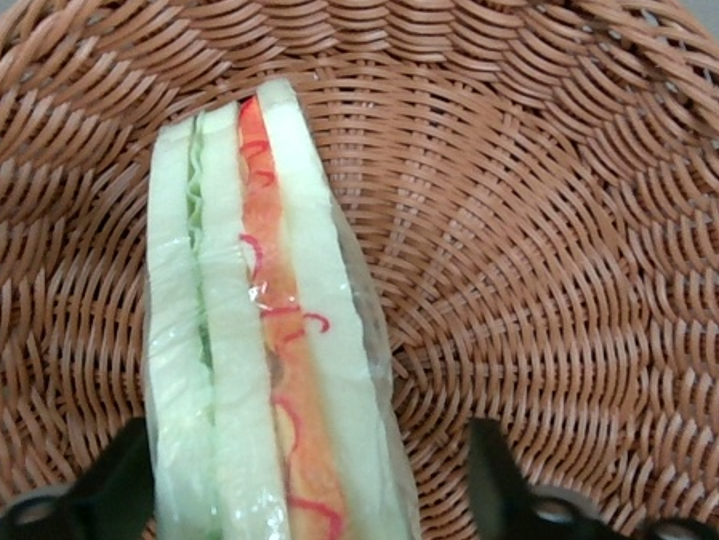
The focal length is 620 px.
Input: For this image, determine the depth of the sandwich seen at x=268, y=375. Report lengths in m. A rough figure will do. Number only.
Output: 0.13
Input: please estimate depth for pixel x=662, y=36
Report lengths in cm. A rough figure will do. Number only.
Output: 16
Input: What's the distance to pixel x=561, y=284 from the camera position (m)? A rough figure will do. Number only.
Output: 0.22
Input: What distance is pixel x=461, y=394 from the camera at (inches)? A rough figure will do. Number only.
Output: 9
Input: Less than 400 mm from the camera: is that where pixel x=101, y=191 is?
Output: yes
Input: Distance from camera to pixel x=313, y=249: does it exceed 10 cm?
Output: yes
